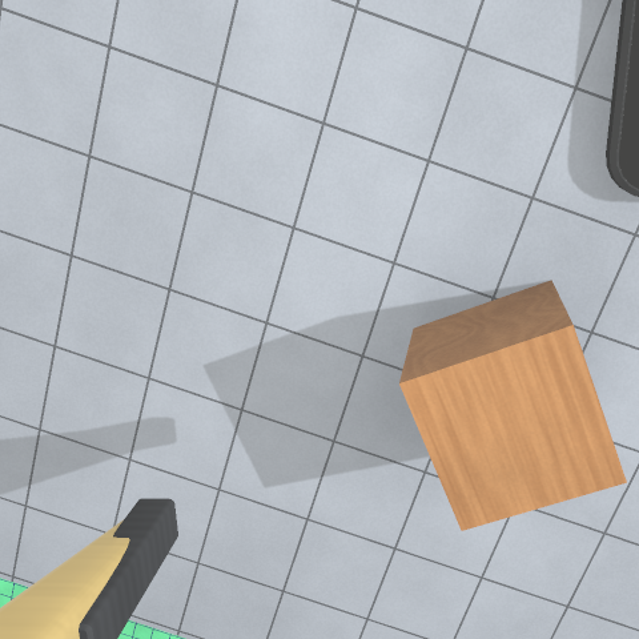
Along the gripper's own axes, the cube at (509, 408) is offset from the fingertips by 0.019 m right, 0.000 m up and 0.045 m forward.
The off-center distance of the spot at (71, 310) from the gripper centerline is 0.107 m left.
Compared with the jaws, the spot at (127, 302) is off to the left.
